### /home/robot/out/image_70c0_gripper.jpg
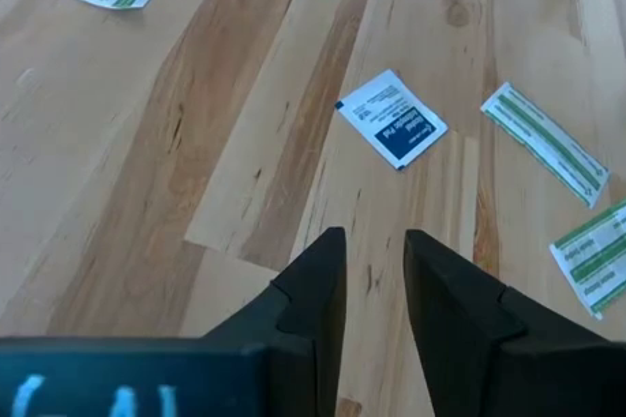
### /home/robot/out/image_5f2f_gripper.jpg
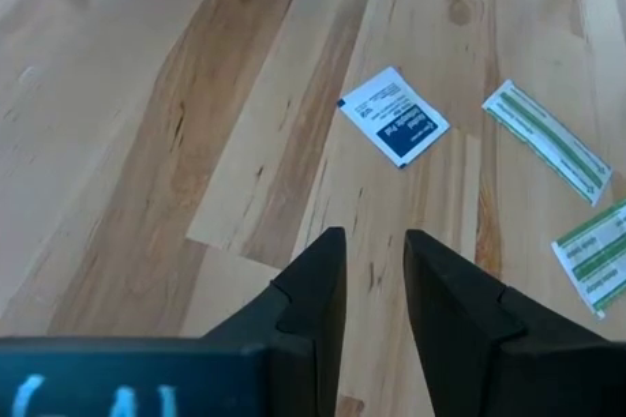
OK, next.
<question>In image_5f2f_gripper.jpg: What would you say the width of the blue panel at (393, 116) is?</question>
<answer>Approx. 5.1 centimeters</answer>
